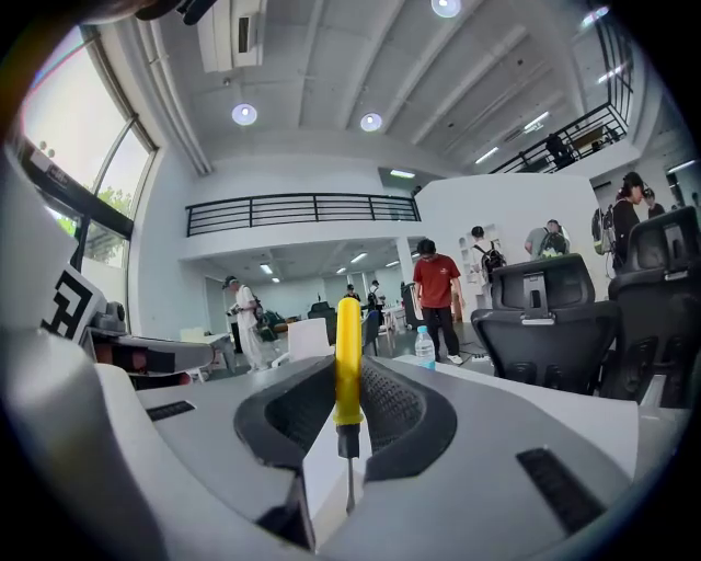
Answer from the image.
the surface at (321, 279) camera range (centimetres): 691
depth at the surface at (371, 329) (centimetres): 201
camera-nearest of the surface at (458, 237) and the surface at (500, 311): surface at (500, 311)
